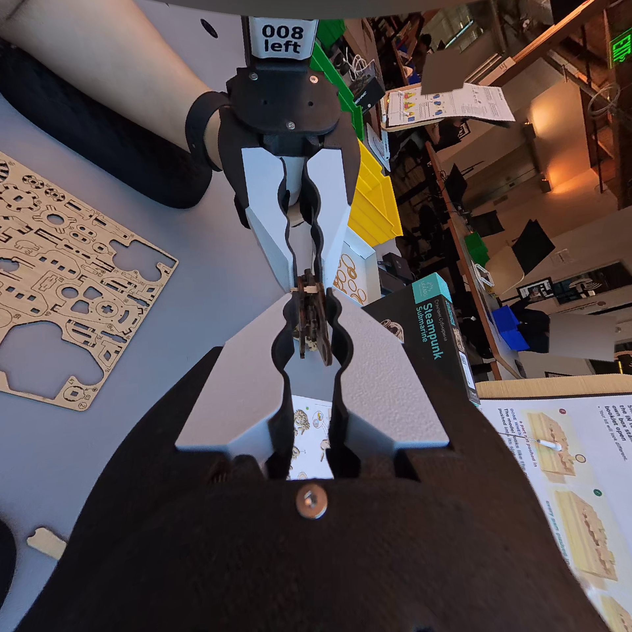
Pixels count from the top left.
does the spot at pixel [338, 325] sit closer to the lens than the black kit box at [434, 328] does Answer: yes
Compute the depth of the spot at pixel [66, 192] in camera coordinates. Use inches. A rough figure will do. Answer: 9 inches
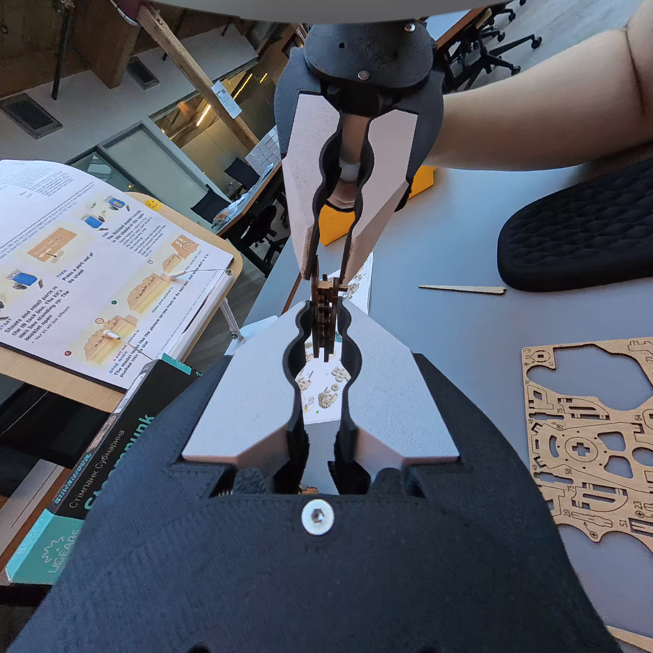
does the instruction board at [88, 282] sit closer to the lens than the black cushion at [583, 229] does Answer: no
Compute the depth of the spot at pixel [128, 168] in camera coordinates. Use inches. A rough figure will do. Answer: 162 inches
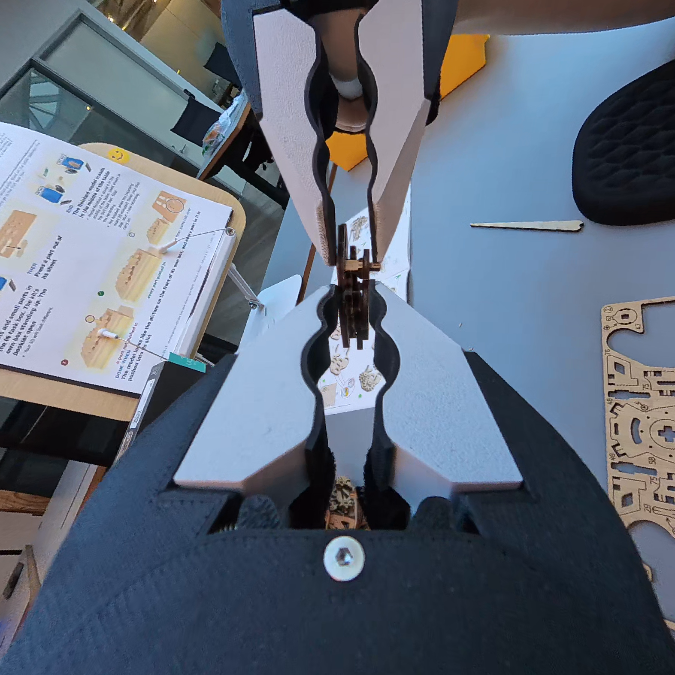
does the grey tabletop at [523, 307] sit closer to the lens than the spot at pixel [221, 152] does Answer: yes
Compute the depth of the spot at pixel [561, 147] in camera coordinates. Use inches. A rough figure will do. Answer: 11 inches
